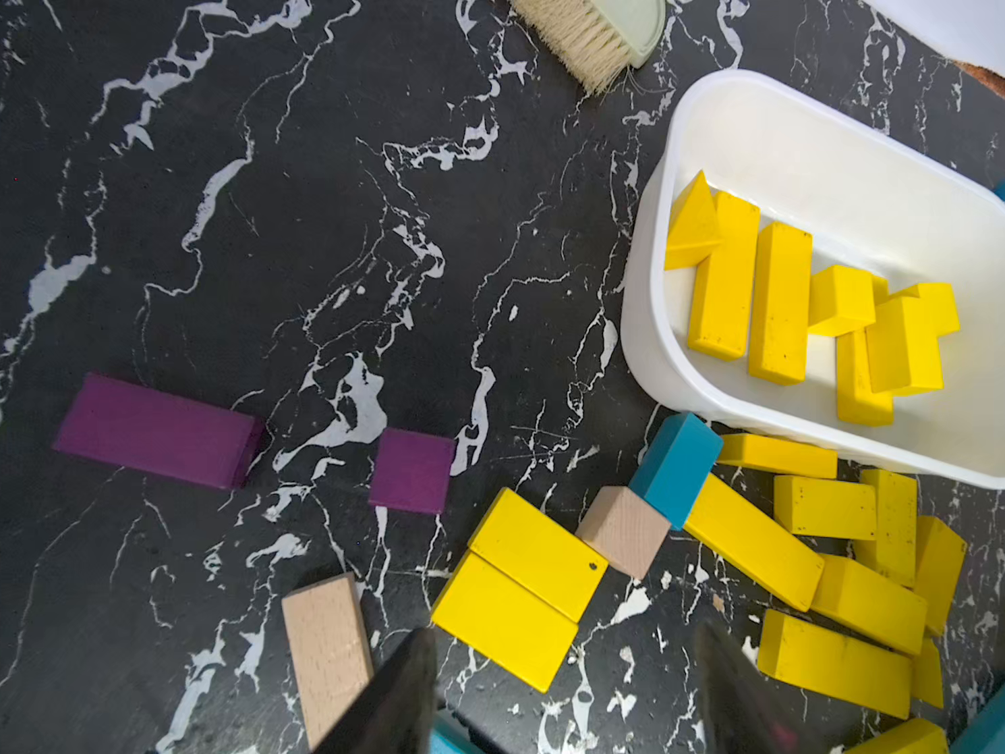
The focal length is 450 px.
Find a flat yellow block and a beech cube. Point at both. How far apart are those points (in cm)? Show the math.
Flat yellow block: pixel (518, 589), depth: about 20.2 cm
Beech cube: pixel (623, 534), depth: about 20.5 cm
Offset across the image: about 5.2 cm
Depth offset = 20.5 - 20.2 = 0.3 cm
Distance = sqrt(offset across the image^2 + depth offset^2) = sqrt(5.2^2 + 0.3^2) = 5.2 cm
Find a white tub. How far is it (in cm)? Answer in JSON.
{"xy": [848, 175], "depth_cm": 26.0}
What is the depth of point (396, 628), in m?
0.199
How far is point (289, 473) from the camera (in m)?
0.197
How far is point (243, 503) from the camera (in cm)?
19.0
